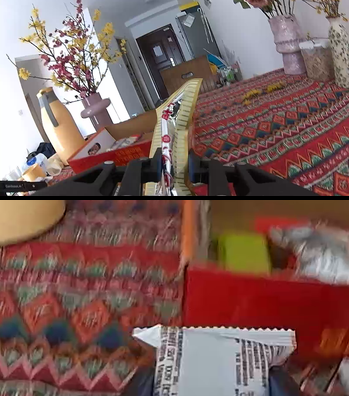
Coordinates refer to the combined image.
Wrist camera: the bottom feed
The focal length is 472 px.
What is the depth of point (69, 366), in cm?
27.8
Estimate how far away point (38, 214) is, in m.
0.402
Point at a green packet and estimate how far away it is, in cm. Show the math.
Position in the image: (242, 252)
Endpoints: (216, 250), (269, 254)
Span in pixels = √((269 - 216)² + (254 - 250)²) = 53 px
Physical span ≈ 4.5 cm
Distance from the camera = focal length · physical span / span in pixels = 472 · 4.5 / 53 = 40.1 cm
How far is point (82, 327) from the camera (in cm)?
31.1
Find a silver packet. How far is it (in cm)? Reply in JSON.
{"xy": [323, 252], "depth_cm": 35.6}
